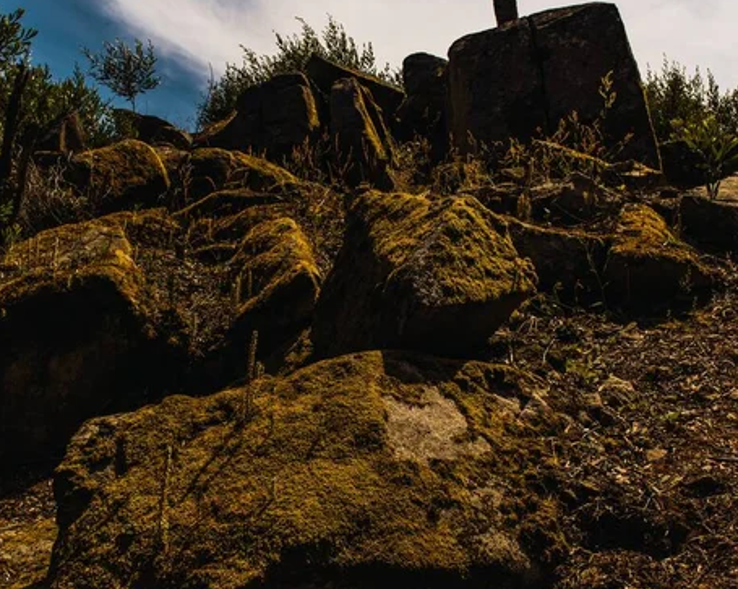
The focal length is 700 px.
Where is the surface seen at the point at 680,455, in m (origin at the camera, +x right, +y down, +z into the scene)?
(1.54, 0.79, 3.51)

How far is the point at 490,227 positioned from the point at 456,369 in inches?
39.7

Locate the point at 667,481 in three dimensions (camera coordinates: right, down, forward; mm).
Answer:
(1400, 877, 3334)

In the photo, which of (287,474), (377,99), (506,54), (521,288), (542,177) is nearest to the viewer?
(287,474)

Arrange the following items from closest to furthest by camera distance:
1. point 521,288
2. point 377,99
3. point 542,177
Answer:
point 521,288, point 542,177, point 377,99

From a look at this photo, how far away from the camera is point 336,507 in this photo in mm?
2788

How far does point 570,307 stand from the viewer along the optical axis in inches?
197

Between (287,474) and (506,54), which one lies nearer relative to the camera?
(287,474)

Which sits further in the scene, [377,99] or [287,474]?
[377,99]

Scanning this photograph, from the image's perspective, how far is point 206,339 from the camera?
5200 millimetres

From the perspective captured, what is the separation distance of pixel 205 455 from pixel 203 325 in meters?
2.27

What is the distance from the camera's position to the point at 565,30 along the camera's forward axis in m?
8.06

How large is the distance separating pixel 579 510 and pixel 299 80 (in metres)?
7.75

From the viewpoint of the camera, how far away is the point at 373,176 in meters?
8.22

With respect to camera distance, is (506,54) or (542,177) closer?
(542,177)

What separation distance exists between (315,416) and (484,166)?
16.1 feet

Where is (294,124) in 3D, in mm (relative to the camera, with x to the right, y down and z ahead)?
(-984, -2233, 9154)

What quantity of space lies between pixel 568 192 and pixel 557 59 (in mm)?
2731

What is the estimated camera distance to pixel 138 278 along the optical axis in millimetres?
5273

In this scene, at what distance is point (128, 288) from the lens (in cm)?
502

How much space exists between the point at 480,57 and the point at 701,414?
5.60 metres

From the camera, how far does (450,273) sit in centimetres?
372

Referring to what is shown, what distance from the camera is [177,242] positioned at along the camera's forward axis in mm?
6305
